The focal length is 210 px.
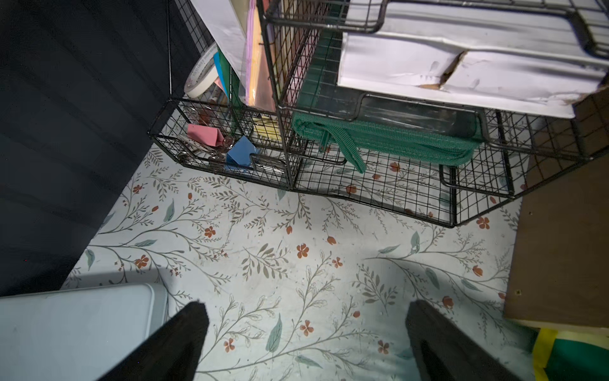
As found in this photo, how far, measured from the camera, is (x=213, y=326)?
0.802ft

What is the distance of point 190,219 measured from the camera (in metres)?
0.298

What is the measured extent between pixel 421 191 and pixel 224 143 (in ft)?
0.955

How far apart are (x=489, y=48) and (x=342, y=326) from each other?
0.259m

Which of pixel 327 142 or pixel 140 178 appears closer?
pixel 327 142

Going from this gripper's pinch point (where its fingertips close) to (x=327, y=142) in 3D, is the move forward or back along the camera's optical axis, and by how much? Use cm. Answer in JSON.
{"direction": "forward", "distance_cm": 12.4}

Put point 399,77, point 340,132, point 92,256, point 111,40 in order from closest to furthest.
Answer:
1. point 399,77
2. point 340,132
3. point 92,256
4. point 111,40

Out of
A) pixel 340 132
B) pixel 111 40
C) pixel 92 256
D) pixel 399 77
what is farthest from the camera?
pixel 111 40

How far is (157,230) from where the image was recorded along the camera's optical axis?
294 mm

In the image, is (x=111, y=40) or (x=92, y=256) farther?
(x=111, y=40)

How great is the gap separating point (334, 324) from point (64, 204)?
0.390 meters

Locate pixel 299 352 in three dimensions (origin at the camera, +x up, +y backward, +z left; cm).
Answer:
(-16.4, -23.1, 0.5)

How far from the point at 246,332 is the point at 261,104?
238 millimetres

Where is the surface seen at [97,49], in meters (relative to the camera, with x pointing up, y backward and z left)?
(0.182, -0.294, 0.286)

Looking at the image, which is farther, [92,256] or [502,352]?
[92,256]

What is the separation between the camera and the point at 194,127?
317 mm

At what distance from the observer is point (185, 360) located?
0.266 ft

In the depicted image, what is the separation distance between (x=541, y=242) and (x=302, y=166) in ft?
0.946

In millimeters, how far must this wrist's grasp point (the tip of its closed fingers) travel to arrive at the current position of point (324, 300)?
171

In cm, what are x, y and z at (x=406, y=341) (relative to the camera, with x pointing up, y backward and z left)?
(-15.2, -22.9, -11.0)

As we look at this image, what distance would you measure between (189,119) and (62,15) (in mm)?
165

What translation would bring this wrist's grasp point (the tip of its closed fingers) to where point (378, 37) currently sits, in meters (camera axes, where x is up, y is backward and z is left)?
(0.147, -0.049, -0.050)

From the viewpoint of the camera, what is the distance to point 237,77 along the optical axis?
0.920 feet

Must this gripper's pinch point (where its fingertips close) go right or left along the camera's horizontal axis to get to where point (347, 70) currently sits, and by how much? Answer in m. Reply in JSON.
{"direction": "right", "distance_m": 0.034}

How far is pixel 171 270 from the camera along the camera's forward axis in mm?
272

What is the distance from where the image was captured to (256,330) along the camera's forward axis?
0.791ft

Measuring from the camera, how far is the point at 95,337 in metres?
0.218
